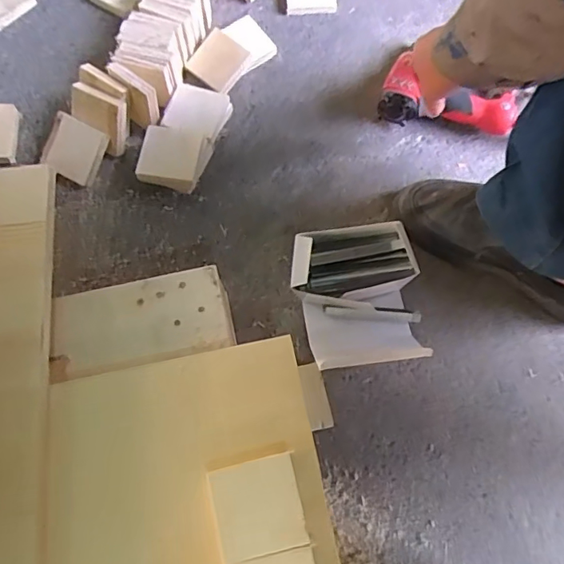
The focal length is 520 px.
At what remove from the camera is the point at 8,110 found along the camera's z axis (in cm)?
70.2

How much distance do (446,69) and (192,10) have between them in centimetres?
35.9

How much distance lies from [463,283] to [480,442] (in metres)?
0.187

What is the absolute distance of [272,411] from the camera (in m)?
0.485

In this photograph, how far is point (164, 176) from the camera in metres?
0.632

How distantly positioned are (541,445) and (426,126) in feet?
1.386

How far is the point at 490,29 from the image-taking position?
434 mm

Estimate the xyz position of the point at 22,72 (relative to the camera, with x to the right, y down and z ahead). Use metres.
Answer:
(-0.366, -0.296, 0.730)

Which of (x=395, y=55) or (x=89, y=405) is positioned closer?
(x=89, y=405)

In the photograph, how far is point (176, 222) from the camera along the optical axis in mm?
659

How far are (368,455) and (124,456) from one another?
26.7 cm

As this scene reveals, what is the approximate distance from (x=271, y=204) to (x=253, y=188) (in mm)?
33

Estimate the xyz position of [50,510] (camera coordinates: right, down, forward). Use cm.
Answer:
(-20.2, 20.0, 45.1)

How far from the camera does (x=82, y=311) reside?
1.702 feet

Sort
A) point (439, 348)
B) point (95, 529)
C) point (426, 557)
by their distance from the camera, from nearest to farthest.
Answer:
point (95, 529), point (426, 557), point (439, 348)

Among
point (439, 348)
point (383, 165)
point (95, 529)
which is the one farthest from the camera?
point (383, 165)

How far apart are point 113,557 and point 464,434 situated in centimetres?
38.6

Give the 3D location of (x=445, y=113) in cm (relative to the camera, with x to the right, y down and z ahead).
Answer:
(21.0, -21.7, 66.3)

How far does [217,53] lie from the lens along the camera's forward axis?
709 millimetres

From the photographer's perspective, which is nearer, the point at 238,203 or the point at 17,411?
the point at 17,411

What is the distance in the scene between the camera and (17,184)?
524 mm

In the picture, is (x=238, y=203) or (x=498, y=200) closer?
(x=498, y=200)

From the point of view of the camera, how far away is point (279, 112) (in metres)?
0.719
